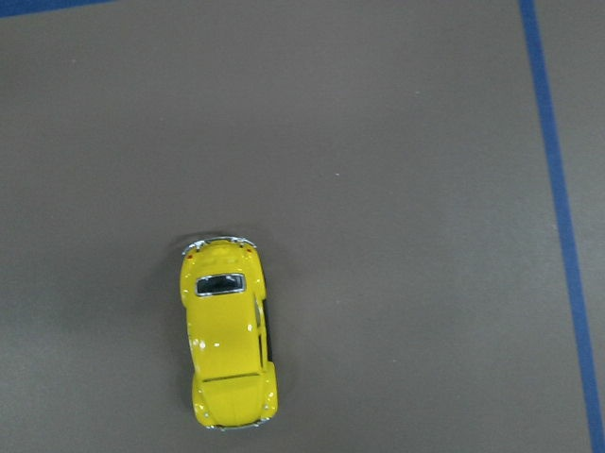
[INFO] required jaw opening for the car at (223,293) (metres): 0.041
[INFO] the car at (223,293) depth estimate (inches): 9.0
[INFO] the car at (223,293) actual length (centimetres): 10.8
